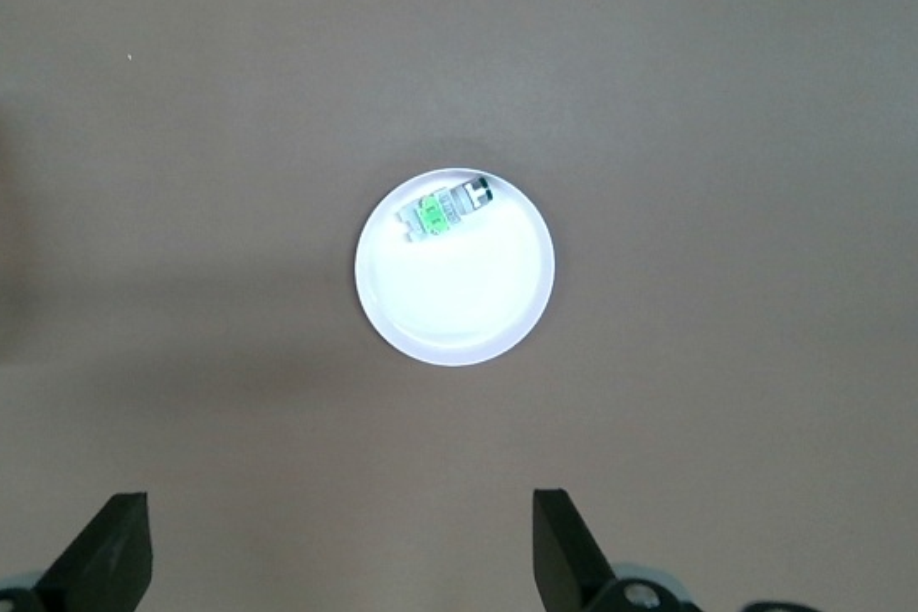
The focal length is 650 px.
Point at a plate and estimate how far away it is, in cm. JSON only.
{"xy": [453, 298], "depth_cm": 61.8}
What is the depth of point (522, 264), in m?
0.614
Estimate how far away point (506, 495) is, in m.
0.649
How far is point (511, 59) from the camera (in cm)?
59.3
